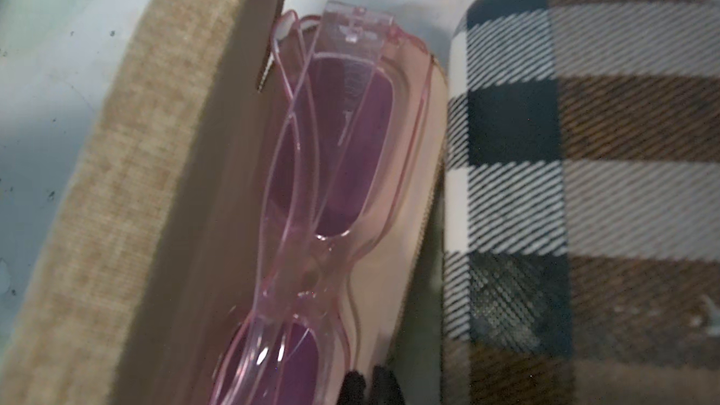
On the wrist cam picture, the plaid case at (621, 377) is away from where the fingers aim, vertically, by 3.1 centimeters up.
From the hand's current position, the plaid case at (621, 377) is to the right.
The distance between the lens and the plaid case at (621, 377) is 6.2 centimeters.
